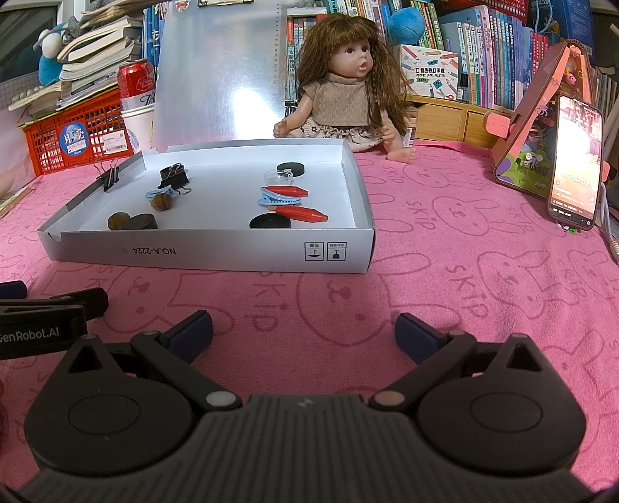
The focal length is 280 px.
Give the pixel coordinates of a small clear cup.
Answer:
(277, 178)

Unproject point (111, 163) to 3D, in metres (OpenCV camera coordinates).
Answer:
(-0.380, -0.161, 0.455)

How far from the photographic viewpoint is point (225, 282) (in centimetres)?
18.7

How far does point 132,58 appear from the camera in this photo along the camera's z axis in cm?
37.8

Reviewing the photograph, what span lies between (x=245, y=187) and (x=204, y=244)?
14.0 cm

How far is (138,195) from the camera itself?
0.302m

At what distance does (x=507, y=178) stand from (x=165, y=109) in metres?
0.546

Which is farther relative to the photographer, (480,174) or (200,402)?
(480,174)

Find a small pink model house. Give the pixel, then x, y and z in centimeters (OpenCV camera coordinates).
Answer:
[537, 124], at (32.0, -16.8, 27.4)

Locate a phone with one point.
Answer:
(576, 165)

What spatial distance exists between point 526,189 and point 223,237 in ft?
1.330

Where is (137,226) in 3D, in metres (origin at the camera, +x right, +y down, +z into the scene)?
(-0.151, -0.018, 0.228)

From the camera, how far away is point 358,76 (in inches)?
14.39

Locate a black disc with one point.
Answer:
(270, 222)

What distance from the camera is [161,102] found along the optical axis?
398mm

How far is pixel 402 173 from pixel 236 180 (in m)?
0.212

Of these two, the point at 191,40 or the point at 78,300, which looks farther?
the point at 191,40

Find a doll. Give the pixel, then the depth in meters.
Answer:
(350, 83), 0.377 meters

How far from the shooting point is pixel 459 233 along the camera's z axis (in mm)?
240

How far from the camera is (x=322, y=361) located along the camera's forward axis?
0.141m

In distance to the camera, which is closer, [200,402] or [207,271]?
[200,402]

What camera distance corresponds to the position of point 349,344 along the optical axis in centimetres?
15.0
